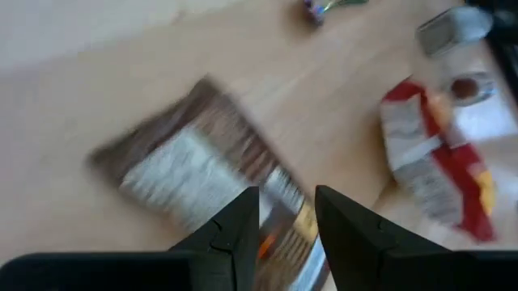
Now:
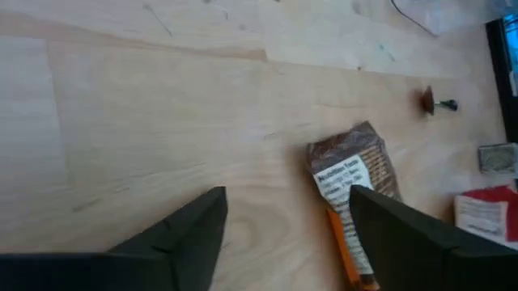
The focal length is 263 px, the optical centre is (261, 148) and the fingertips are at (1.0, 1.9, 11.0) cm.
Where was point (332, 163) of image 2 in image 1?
[141, 158]
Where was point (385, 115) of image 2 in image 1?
[246, 53]
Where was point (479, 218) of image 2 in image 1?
[399, 122]
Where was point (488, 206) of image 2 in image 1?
[404, 106]
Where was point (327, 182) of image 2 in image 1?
[139, 185]
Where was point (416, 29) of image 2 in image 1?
out of view
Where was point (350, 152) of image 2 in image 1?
[174, 132]
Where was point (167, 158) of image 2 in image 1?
out of view
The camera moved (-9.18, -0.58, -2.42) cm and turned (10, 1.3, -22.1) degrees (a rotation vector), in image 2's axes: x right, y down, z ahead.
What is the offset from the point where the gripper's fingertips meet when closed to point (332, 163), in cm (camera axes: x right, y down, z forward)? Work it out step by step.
In image 1: (141, 158)
Lens distortion: small
With the camera's turn undone = (141, 158) rotated by (-10, -1.3, 22.1) degrees = (129, 156)
Parallax in x = 129 - 332 = -203 px
Pixels from centre = 129 - 261 = -132 px
Depth = (focal length * move right - pixels from centre * move ahead) / parallax = (263 * (-9.18) - (-132) * (-2.42)) / (-203) = (-2414.34 - 319.44) / (-203) = -2733.78 / (-203) = 13.5 cm
Right of the camera = (x - centre x) * depth / focal length = (332 - 261) * 13.5 / 263 = 3.6 cm
Down from the camera = (y - centre y) * depth / focal length = (163 - 148) * 13.5 / 263 = 0.8 cm
Offset = (right, down, depth) - fingertips = (3.6, 0.8, 13.5) - (1.0, 1.9, 11.0) = (2.6, -1.1, 2.5) cm
Between the fingers? no
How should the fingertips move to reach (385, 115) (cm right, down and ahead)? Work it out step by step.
In image 1: (246, 53)
Lens distortion: small
With the camera's turn undone = (246, 53) rotated by (-10, -1.3, 22.1) degrees = (268, 101)
Parallax in x = 268 - 385 = -117 px
Pixels from centre = 268 - 261 = 7 px
Depth = (focal length * move right - pixels from centre * move ahead) / parallax = (263 * (-9.18) - 7 * (-2.42)) / (-117) = (-2414.34 - (-16.94)) / (-117) = -2397.4 / (-117) = 20.5 cm
Right of the camera = (x - centre x) * depth / focal length = (385 - 261) * 20.5 / 263 = 9.7 cm
Down from the camera = (y - centre y) * depth / focal length = (115 - 148) * 20.5 / 263 = -2.6 cm
Offset = (right, down, depth) - fingertips = (9.7, -2.6, 20.5) - (1.0, 1.9, 11.0) = (8.7, -4.5, 9.5) cm
Between the fingers? no
